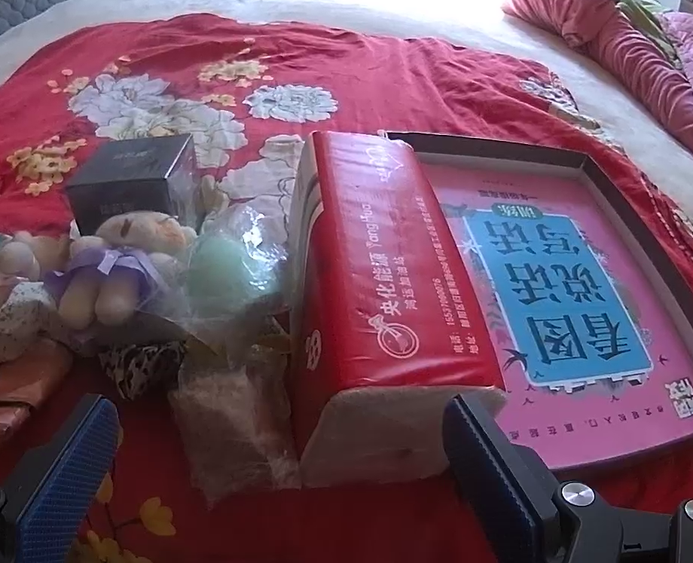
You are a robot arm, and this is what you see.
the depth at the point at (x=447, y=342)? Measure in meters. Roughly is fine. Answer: 0.17 meters.
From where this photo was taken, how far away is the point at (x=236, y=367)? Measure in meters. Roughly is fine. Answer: 0.20 meters.
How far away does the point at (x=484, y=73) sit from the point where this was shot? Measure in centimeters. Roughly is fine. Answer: 64 centimeters.
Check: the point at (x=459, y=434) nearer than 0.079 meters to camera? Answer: No.
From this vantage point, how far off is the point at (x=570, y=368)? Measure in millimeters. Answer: 273 millimeters.
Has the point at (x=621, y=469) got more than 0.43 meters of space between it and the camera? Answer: No.
